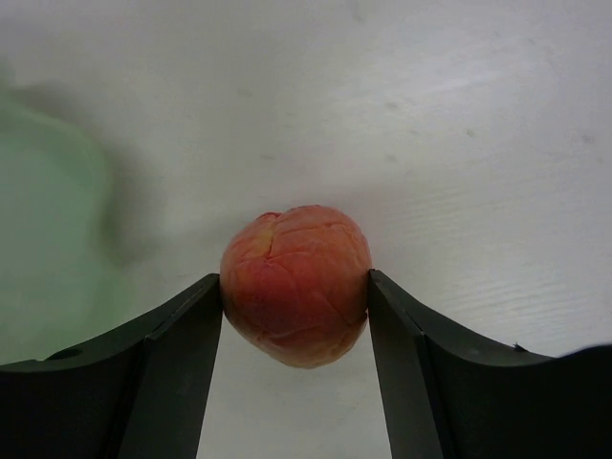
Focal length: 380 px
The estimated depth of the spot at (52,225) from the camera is 24.9 centimeters.
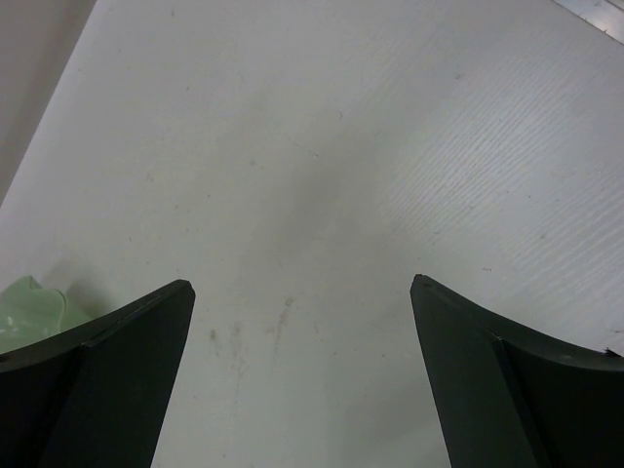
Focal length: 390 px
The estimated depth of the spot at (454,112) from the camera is 26.9 centimeters.
